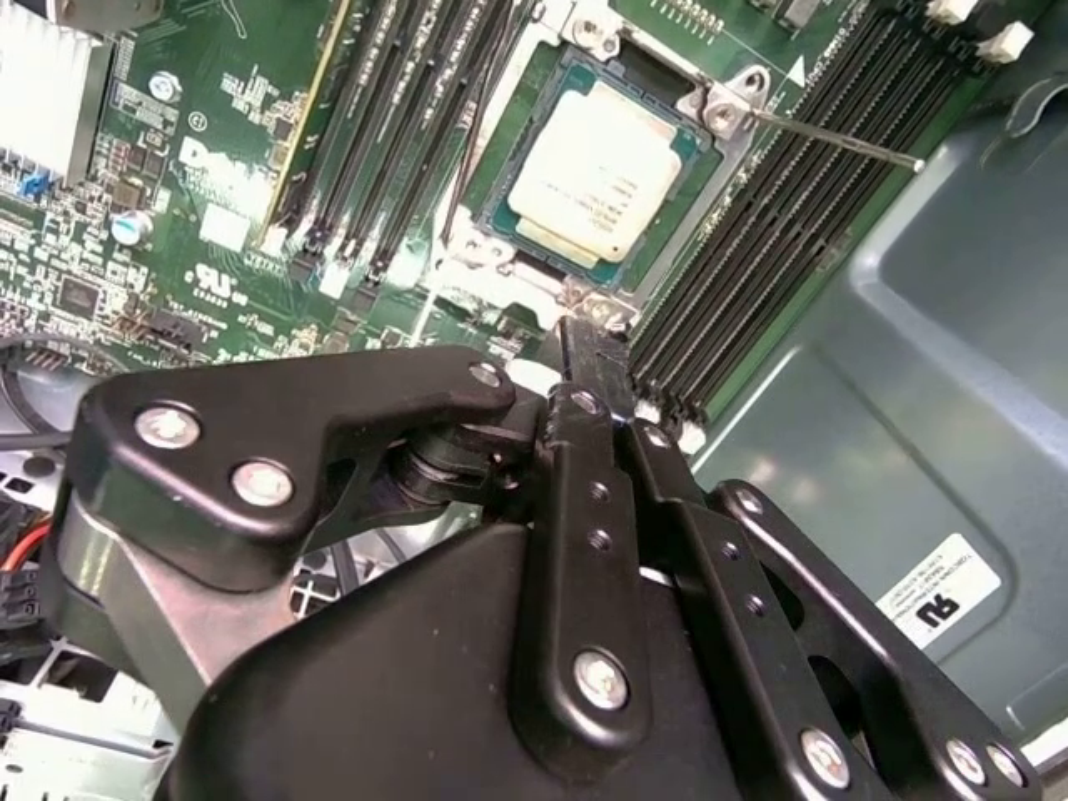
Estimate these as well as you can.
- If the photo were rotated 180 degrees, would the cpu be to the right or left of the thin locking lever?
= right
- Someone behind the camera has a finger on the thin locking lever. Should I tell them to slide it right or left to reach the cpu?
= left
